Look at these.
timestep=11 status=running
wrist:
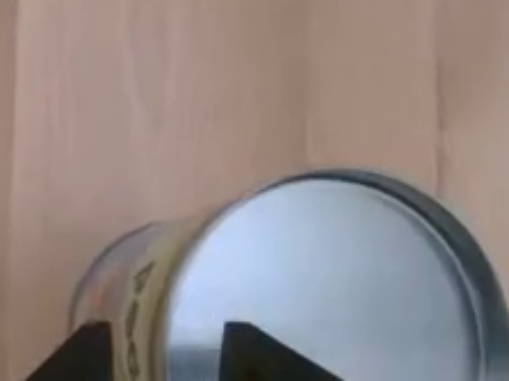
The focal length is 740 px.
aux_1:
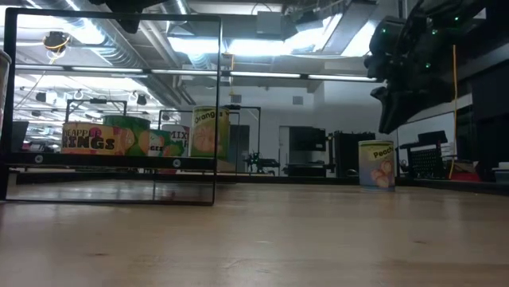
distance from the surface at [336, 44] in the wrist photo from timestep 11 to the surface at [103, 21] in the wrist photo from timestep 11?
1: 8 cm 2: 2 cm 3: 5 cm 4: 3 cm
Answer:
1
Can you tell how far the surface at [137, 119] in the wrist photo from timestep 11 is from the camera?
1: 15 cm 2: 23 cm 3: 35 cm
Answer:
2
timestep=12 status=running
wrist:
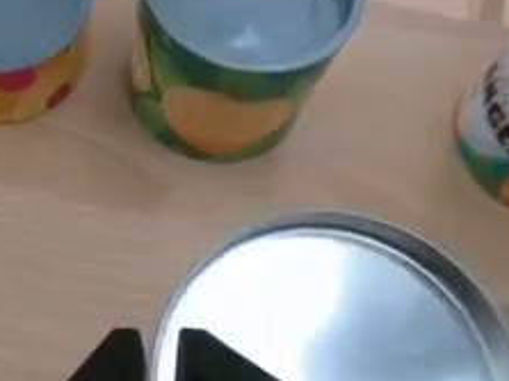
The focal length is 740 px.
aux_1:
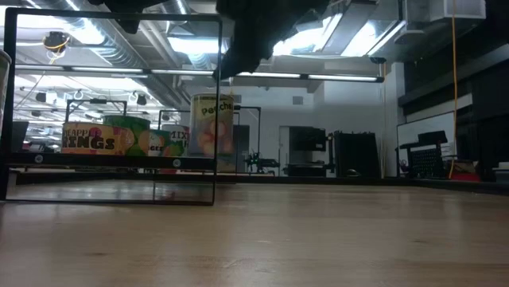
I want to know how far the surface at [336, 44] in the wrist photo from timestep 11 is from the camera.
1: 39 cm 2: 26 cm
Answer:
2
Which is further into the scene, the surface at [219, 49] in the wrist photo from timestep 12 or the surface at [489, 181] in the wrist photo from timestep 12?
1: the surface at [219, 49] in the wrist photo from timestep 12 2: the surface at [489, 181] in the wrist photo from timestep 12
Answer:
2
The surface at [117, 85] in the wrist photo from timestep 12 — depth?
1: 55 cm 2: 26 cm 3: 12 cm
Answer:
2
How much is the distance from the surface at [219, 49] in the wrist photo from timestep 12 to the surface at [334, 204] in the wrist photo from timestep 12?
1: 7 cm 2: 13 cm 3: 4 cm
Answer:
1
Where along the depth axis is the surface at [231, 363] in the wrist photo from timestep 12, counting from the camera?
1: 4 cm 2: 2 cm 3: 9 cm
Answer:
3
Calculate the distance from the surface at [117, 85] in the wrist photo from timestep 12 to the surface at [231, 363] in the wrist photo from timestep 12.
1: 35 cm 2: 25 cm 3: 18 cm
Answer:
3
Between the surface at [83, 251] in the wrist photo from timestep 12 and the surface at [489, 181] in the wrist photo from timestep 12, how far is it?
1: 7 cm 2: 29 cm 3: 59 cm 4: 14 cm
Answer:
4
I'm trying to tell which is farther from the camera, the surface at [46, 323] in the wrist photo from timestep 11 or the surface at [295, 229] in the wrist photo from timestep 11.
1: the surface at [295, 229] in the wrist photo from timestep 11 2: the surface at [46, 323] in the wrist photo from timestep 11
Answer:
2
